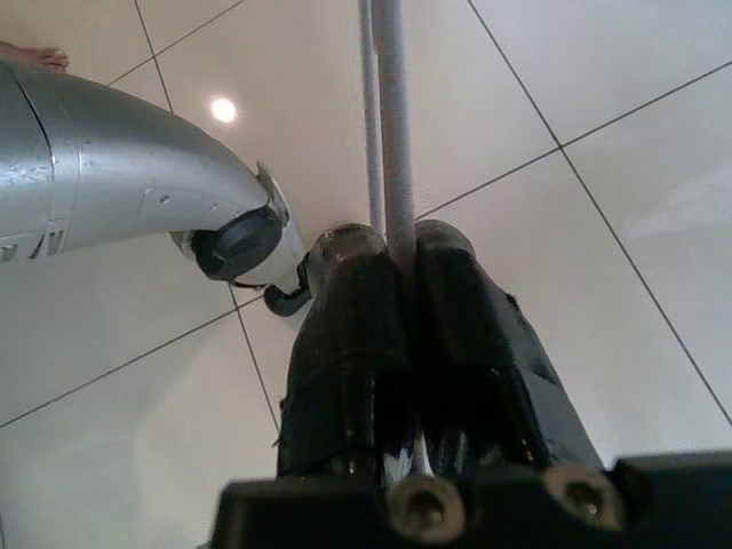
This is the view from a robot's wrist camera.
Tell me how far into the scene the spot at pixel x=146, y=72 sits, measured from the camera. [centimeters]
Around 83.4 centimeters.
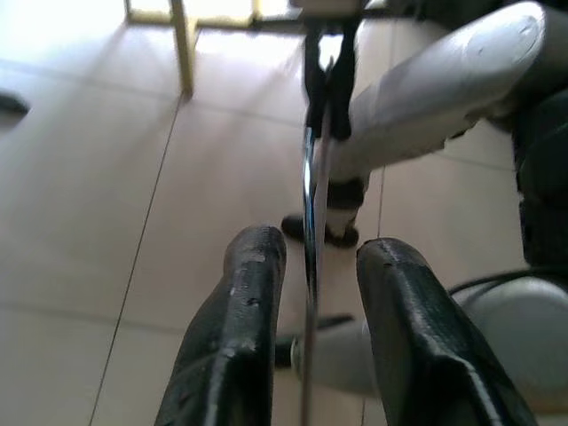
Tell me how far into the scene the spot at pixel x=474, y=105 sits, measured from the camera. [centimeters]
Around 28.4 centimeters.
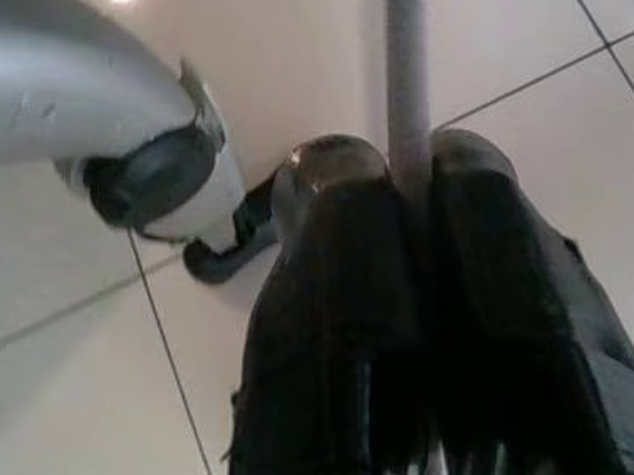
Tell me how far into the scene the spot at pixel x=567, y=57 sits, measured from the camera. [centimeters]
Around 61.6 centimeters.
